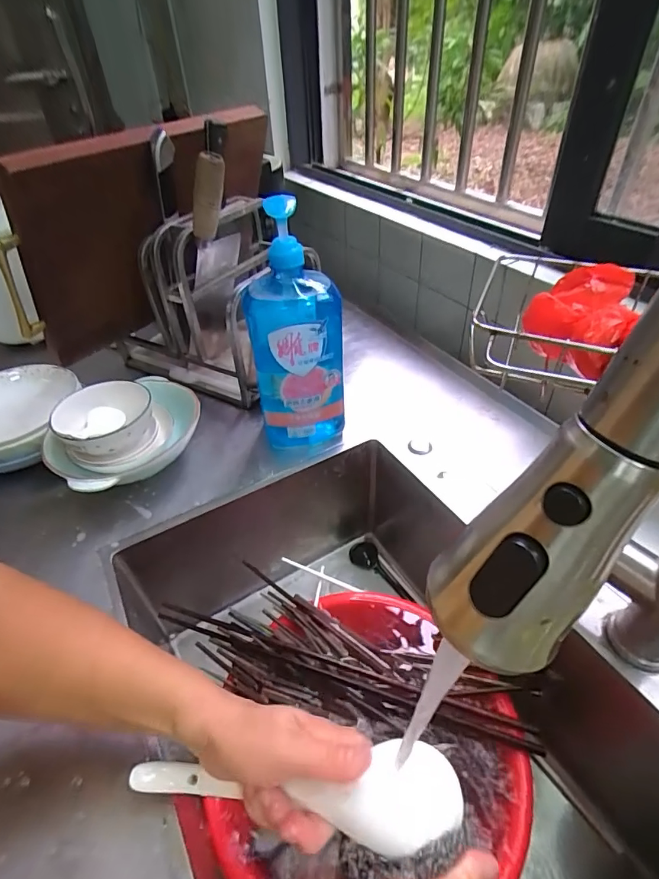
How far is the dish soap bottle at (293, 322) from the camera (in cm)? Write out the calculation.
Opposite edges: (277, 194), (312, 447)
Real span ≈ 29.4 cm
Span in pixels = √((312 − 277)² + (447 − 194)²) = 255 px
Focal length ≈ 450 px
Depth = focal length × real span ÷ span in pixels = 450 × 29.4 ÷ 255 = 51.9 cm
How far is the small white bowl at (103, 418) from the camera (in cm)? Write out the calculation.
Opposite edges: (49, 423), (156, 423)
Real span ≈ 13.1 cm
Span in pixels = 156 − 49 = 107 px
Depth = focal length × real span ÷ span in pixels = 450 × 13.1 ÷ 107 = 55.1 cm
